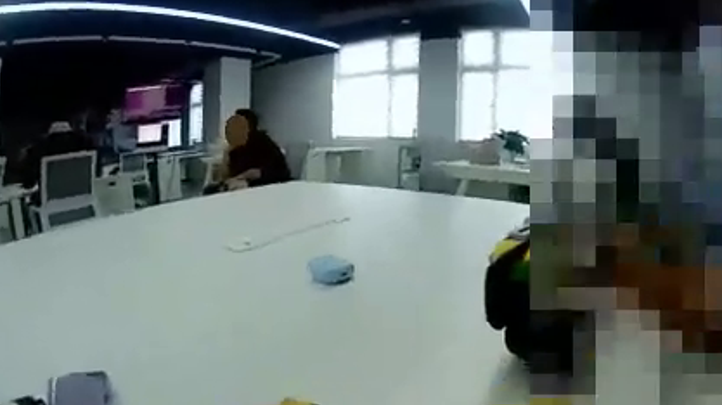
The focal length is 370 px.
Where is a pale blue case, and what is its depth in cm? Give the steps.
Location: (331, 269)
Opposite edges: (309, 270), (354, 270)
Apparent span = 354 - 309 = 45 px
Physical span ~ 5.7 cm
Depth = focal length * physical span / apparent span = 370 * 5.7 / 45 = 46.9 cm
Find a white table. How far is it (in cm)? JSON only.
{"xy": [184, 315], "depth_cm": 33.6}
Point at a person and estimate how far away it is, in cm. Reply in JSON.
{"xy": [250, 149], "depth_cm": 255.3}
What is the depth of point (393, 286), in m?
0.438
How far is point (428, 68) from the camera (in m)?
4.723
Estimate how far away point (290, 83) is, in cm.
555.3
